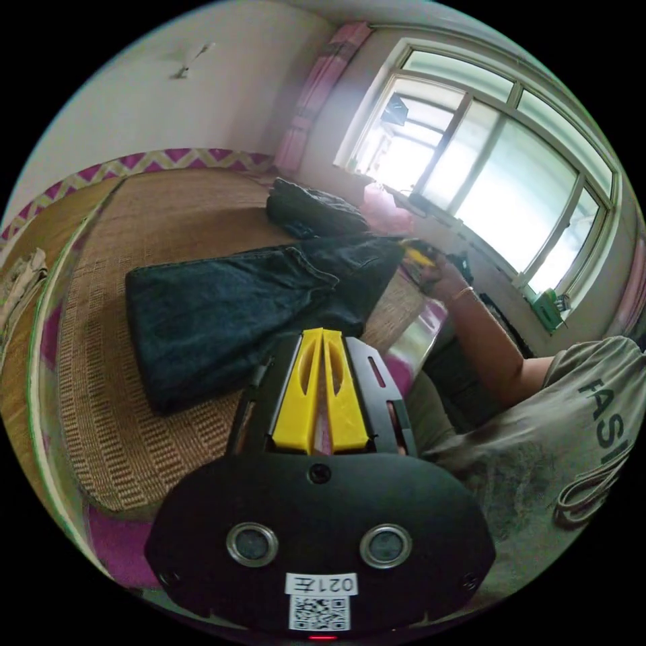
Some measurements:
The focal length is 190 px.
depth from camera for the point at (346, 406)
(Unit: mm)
74 millimetres
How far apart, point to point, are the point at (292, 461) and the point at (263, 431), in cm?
2 centimetres
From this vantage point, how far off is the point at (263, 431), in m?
0.06 metres
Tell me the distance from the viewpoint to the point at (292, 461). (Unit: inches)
2 inches
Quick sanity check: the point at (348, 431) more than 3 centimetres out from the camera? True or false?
true
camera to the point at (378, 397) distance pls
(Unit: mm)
77 millimetres
